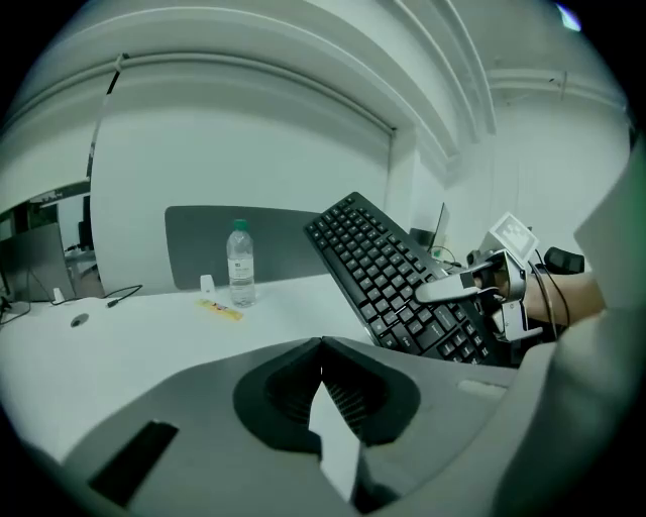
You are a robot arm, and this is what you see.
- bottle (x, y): column 240, row 266
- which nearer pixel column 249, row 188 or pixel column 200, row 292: pixel column 200, row 292
